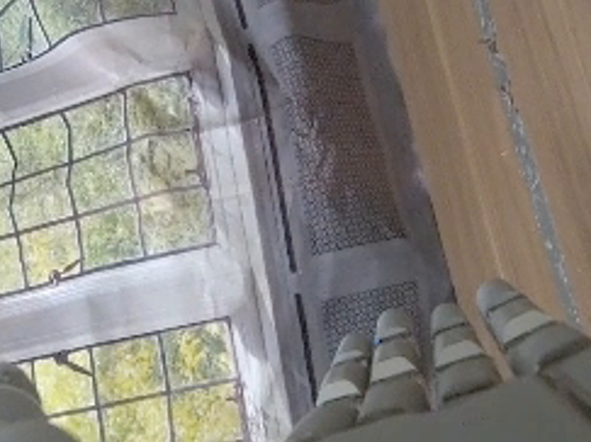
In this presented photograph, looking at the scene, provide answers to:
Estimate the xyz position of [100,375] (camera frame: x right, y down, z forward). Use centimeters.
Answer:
(-18.9, 13.9, 50.8)

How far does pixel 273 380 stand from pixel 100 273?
7.68 inches

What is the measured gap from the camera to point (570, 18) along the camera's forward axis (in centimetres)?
21.8

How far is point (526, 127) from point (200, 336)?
13.37 inches

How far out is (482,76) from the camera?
1.086 feet

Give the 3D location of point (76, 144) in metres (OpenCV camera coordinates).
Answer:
(-0.222, -0.068, 0.558)

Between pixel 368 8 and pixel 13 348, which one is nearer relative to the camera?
pixel 13 348

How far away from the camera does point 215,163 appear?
0.532m

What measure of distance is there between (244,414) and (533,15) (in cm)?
38.0

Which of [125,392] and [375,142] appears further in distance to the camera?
[375,142]

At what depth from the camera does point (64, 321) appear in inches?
20.73

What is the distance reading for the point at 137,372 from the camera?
0.506m

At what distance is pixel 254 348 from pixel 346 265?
0.376 feet

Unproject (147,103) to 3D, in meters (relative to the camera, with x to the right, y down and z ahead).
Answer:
(-0.147, -0.104, 0.549)

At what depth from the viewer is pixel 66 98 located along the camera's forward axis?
0.565 m

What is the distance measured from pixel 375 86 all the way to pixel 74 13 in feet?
1.021

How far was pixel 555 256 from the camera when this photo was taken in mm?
277

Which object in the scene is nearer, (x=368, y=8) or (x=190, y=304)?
(x=190, y=304)

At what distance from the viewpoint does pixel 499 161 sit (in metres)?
0.334

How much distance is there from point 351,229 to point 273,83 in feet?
0.507

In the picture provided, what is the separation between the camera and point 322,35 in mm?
585
